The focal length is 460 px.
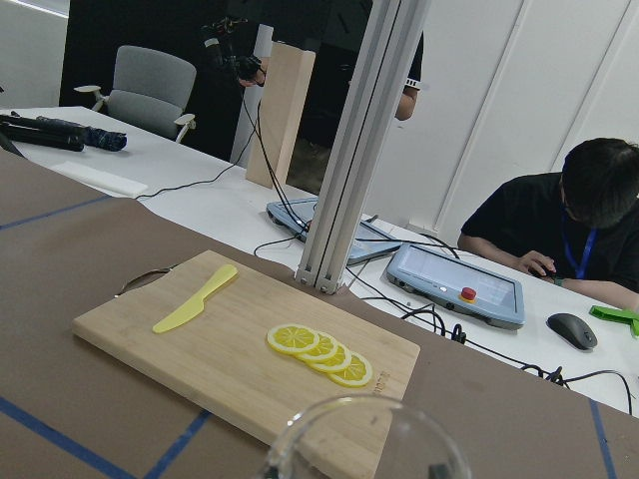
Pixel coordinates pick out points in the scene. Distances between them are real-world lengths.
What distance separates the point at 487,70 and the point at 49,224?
2.142 meters

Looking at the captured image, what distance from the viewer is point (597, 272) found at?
140.1 centimetres

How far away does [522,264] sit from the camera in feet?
4.591

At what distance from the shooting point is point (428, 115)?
2399 mm

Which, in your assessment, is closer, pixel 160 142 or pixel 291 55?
pixel 291 55

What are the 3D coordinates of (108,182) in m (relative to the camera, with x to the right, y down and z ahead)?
(-0.501, -0.132, 1.089)

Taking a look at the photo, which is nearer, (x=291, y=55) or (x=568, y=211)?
(x=291, y=55)

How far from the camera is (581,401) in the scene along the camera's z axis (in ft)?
1.975

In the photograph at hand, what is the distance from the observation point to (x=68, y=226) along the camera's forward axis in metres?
0.670

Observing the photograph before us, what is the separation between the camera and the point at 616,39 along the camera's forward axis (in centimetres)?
203.6

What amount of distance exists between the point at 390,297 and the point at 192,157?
32.79 inches

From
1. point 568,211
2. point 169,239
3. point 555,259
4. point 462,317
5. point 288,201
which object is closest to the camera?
point 169,239

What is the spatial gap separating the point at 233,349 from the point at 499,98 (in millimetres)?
2180

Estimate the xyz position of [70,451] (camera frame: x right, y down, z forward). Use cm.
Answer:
(-19.6, 16.8, 36.0)

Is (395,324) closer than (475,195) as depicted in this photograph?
Yes

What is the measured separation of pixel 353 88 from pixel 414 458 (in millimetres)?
422

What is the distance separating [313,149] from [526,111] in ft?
4.010

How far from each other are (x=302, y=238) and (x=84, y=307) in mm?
602

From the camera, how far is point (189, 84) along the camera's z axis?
8.316ft

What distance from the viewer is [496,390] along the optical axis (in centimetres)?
57.7

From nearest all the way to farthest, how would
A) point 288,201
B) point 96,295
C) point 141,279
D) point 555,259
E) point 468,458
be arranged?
point 468,458
point 96,295
point 141,279
point 288,201
point 555,259

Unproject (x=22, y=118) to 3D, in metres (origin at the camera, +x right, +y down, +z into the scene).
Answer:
(-0.767, -0.308, 1.183)

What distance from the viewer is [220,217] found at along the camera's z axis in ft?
3.577
